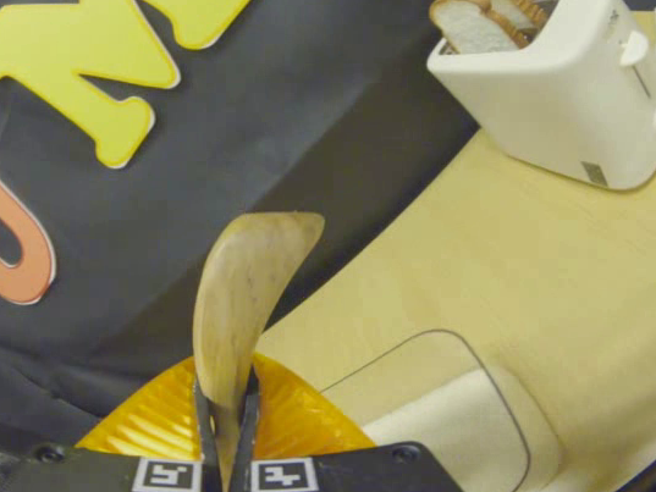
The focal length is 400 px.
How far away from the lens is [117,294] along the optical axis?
0.610 m

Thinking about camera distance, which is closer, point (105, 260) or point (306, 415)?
point (306, 415)

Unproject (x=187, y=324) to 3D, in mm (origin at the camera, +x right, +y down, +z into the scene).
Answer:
(-237, 159, 662)

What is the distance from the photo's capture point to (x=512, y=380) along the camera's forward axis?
0.288 meters

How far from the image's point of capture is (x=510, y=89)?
31.3cm

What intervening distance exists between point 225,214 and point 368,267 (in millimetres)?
213

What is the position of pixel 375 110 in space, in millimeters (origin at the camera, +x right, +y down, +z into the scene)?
(65, -183, 464)

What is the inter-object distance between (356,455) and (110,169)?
54.2 cm

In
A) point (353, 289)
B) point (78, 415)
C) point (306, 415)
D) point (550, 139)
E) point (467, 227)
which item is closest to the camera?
point (306, 415)

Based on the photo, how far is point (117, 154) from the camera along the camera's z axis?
476 mm

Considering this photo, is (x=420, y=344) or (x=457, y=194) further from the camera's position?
(x=457, y=194)

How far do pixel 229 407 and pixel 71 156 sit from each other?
21.17 inches

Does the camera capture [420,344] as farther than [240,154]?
No

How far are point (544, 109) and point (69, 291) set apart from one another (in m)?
0.756

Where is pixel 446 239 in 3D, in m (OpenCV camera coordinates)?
(0.144, -0.006, 0.470)

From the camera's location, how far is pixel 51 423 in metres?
0.790

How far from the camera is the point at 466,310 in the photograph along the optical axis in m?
0.381

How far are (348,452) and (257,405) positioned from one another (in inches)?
1.38

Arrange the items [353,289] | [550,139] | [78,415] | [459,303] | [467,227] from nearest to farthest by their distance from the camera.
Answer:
[550,139], [459,303], [467,227], [353,289], [78,415]

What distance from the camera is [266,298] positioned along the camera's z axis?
110 mm

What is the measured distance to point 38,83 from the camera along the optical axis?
39.8 cm

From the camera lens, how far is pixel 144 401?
99 mm

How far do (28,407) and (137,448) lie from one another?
1085 mm
